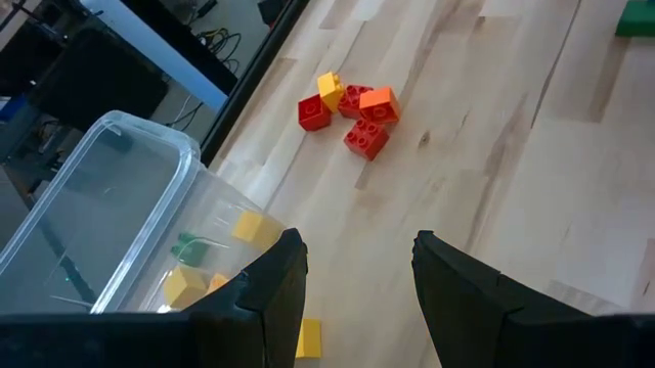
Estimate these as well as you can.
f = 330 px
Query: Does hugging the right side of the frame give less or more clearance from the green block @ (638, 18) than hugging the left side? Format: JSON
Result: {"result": "less"}
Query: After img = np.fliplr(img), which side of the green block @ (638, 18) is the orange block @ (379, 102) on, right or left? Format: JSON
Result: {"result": "right"}
